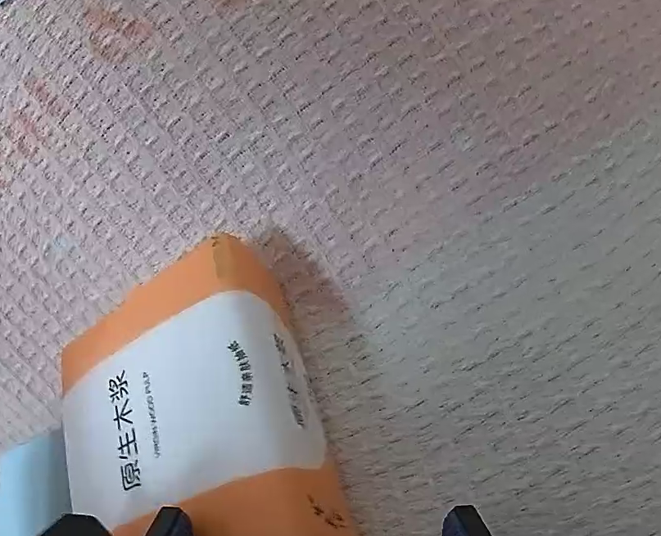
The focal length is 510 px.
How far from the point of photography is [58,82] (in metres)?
0.186

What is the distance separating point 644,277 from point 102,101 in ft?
0.700

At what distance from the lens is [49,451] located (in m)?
0.219

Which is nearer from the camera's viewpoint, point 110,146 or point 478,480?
point 478,480

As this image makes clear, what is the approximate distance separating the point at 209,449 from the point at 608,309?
13.5 centimetres

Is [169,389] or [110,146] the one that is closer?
[169,389]

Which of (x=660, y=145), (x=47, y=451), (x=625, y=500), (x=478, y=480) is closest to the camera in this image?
(x=625, y=500)

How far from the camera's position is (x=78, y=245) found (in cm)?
19.9

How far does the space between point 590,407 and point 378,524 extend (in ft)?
0.257

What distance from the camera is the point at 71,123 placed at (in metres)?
0.190

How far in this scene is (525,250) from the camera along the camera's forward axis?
0.577ft

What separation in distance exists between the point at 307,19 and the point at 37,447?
0.244 meters

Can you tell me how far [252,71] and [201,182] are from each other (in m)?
0.048

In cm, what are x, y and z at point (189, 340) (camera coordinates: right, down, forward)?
(-4.7, 2.3, 16.2)

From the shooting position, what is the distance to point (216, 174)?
0.191 m

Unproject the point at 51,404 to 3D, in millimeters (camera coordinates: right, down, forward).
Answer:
(-145, 65, 226)

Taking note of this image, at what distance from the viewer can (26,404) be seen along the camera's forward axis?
225 millimetres

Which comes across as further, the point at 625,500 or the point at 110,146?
the point at 110,146

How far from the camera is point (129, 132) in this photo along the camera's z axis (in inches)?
7.52

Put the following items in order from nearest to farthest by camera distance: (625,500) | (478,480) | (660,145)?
(625,500), (478,480), (660,145)

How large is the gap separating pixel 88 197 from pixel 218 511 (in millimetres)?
141

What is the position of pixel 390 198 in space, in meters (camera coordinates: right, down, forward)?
(0.023, -0.027, 0.193)

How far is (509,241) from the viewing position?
181 millimetres
